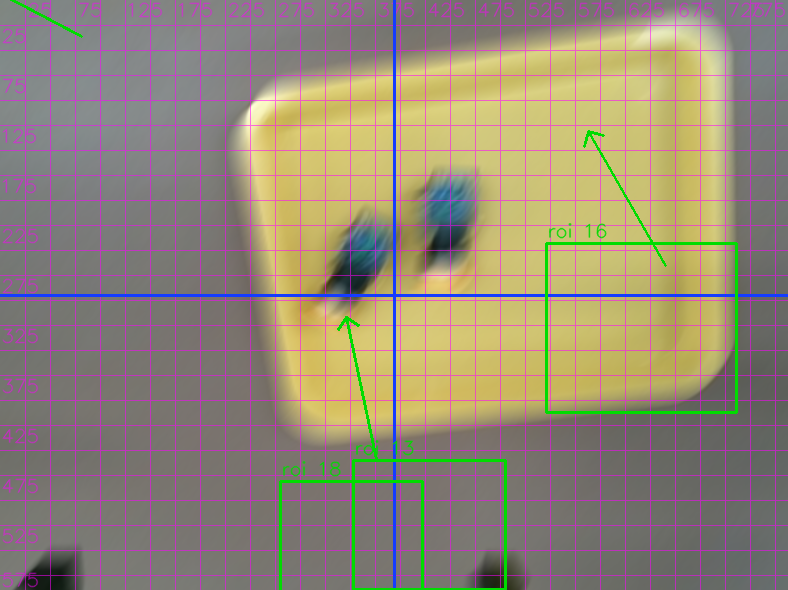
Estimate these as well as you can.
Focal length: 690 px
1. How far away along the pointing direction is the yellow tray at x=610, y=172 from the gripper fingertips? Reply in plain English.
The yellow tray at x=610, y=172: 13.9 inches.
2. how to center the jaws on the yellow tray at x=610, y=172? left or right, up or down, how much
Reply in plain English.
That's 8.7 inches right and 5.4 inches up.
